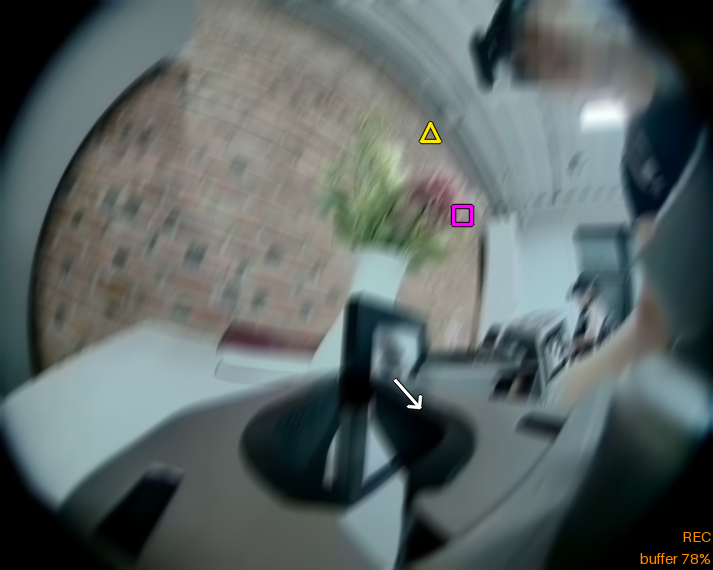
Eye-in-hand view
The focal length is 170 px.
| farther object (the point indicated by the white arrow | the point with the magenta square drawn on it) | the point with the magenta square drawn on it |
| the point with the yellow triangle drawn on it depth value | 90 centimeters |
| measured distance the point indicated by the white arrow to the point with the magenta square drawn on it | 15 centimeters |
